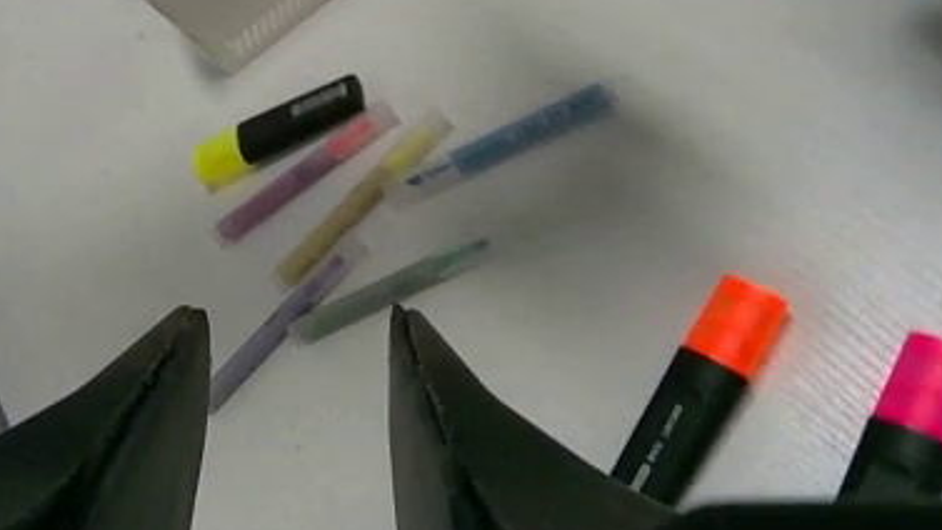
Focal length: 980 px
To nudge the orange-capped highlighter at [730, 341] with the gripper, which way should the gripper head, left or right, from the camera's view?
right
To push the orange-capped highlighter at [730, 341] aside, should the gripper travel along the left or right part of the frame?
right
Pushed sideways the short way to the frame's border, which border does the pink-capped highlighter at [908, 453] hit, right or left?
right
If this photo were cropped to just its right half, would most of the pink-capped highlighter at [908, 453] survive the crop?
yes
